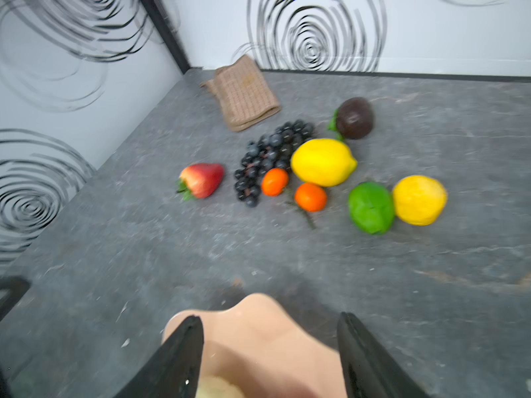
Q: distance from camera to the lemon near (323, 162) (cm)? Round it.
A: Estimated at 30 cm.
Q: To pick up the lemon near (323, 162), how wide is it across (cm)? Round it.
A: Something like 7 cm.
